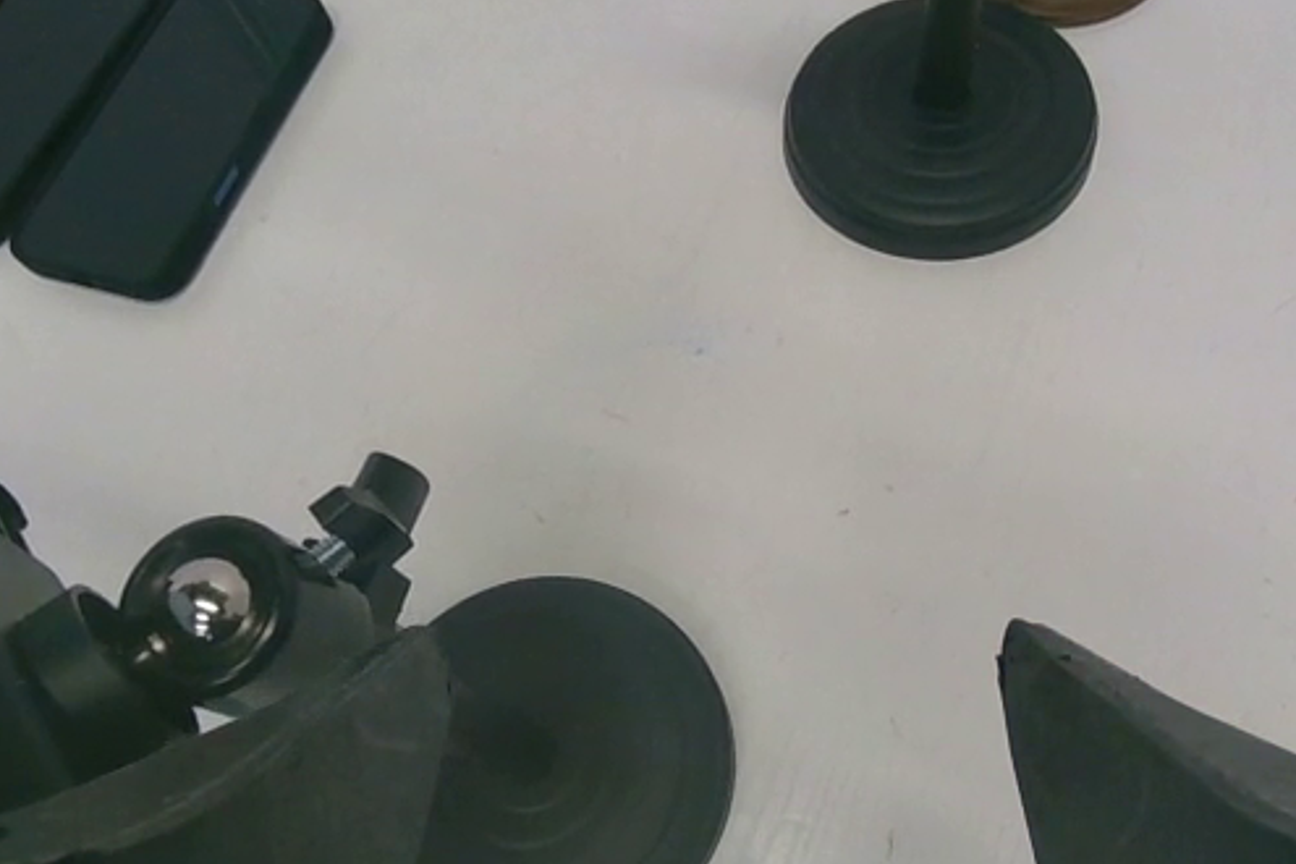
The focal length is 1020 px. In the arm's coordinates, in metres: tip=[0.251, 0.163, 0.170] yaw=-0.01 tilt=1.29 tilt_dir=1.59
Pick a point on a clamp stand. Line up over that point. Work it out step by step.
Clamp stand: at (943, 113)
Where the gripper would land: (787, 802)
Offset right in the picture ≈ 0.062 m
Offset up in the picture ≈ 0.231 m
Picture right, in the arm's axes = (cos(yaw), sin(yaw)) = (cos(-0.01), sin(-0.01)) = (1.000, -0.010)
Picture up, in the arm's axes = (-sin(yaw), cos(yaw)) = (0.010, 1.000)
Move = offset right × picture right + offset up × picture up = 0.062 × (1.000, -0.010) + 0.231 × (0.010, 1.000) = (0.064, 0.230) m
New position = tip + move = (0.251, 0.163) + (0.064, 0.230) = (0.315, 0.393) m
Length of the move = √(0.064² + 0.230²) = 0.239 m
Lined up before the move (within 0.02 m)? 0.239 ≥ 0.02, so no
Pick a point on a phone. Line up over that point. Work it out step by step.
Phone: at (129, 218)
Where the gripper would land: (787, 802)
Offset right in the picture ≈ -0.245 m
Offset up in the picture ≈ 0.219 m
Picture right, in the arm's axes = (cos(yaw), sin(yaw)) = (cos(-0.01), sin(-0.01)) = (1.000, -0.010)
Picture up, in the arm's axes = (-sin(yaw), cos(yaw)) = (0.010, 1.000)
Move = offset right × picture right + offset up × picture up = -0.245 × (1.000, -0.010) + 0.219 × (0.010, 1.000) = (-0.243, 0.221) m
New position = tip + move = (0.251, 0.163) + (-0.243, 0.221) = (0.008, 0.384) m
Length of the move = √((-0.243)² + 0.221²) = 0.328 m
Lined up before the move (within 0.02 m)? 0.328 ≥ 0.02, so no
